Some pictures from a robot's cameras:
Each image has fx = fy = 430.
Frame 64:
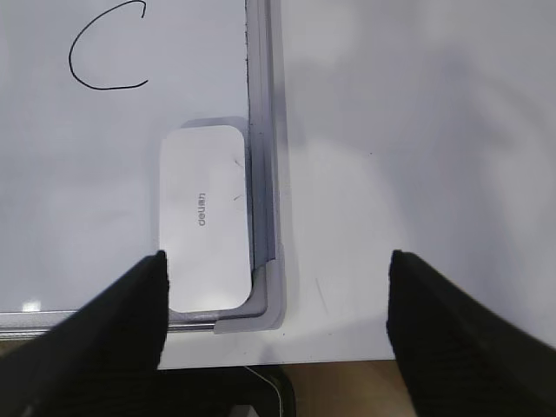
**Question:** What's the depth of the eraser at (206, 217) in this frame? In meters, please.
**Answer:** The eraser at (206, 217) sits about 0.295 m away.

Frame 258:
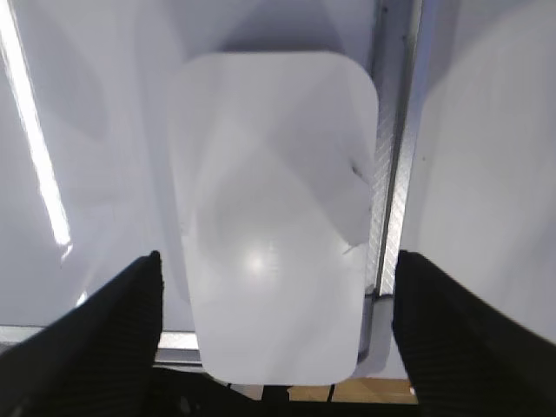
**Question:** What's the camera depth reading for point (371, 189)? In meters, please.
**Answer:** Roughly 0.129 m.

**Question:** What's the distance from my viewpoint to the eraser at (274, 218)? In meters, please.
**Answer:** Estimated at 0.134 m.

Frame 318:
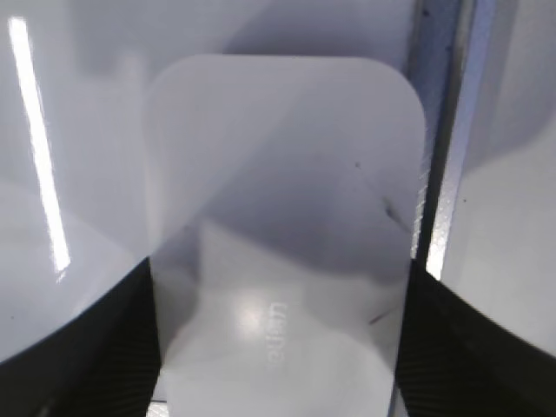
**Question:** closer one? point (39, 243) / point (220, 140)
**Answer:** Closer: point (220, 140)

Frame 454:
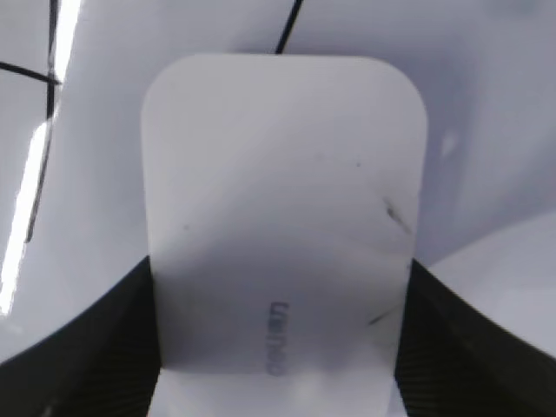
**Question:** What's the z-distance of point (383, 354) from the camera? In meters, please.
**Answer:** It's 0.105 m away.

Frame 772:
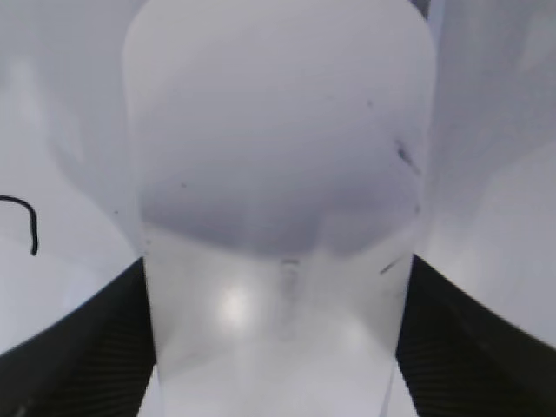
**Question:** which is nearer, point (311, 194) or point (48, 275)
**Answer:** Point (311, 194) is nearer.

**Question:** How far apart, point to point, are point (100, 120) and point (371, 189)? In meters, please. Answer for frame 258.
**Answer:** 0.099 m or so.

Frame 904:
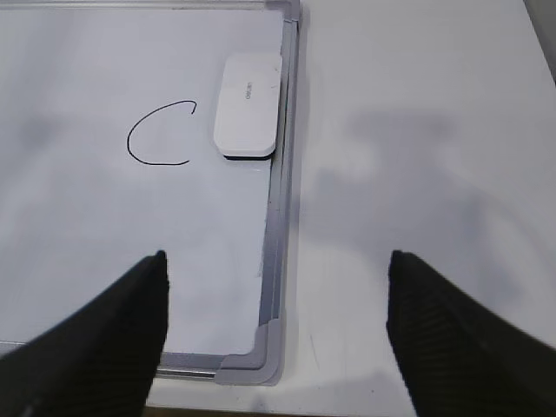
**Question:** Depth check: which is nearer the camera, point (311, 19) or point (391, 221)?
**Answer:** I'd say point (391, 221).

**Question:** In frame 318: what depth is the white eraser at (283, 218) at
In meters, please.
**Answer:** 0.096 m from the camera.

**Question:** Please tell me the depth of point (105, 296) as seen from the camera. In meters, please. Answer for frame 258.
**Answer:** It's 0.092 m away.

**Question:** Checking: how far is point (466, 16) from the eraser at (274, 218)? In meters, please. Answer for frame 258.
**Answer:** Estimated: 0.091 m.

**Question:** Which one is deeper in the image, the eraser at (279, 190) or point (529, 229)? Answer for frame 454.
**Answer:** It's point (529, 229).

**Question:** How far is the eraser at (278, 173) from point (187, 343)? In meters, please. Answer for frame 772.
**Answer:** Approximately 0.048 m.

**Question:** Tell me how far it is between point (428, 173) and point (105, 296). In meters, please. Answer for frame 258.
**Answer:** Just about 0.128 m.

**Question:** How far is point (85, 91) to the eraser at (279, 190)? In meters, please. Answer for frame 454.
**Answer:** The distance is about 0.066 m.

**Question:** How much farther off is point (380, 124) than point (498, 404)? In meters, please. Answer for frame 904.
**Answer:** Roughly 0.383 m farther from the camera.

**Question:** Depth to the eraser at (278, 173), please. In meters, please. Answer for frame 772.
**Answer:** The depth is 0.084 m.

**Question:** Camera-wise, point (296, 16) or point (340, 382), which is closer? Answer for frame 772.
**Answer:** The nearer one is point (296, 16).

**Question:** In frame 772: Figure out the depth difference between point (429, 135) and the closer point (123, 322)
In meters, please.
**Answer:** It's 0.037 m farther away.

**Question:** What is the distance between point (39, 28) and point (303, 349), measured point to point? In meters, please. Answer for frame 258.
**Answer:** The distance is about 0.144 m.

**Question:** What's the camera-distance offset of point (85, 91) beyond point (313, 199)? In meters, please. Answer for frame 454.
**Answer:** Something like 0.026 m.

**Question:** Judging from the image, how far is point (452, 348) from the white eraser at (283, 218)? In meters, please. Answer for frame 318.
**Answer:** My estimate is 0.042 m.

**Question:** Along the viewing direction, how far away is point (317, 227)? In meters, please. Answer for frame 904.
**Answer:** The depth is 0.402 m.

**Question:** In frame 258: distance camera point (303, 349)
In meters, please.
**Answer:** Looks like 0.163 m.

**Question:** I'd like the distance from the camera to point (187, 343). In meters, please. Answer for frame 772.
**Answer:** 0.102 m from the camera.

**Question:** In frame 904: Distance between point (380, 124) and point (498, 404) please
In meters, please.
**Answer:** Around 0.404 m.

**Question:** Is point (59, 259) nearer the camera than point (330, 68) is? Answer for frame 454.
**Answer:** nope

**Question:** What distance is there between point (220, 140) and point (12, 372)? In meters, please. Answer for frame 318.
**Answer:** My estimate is 0.055 m.

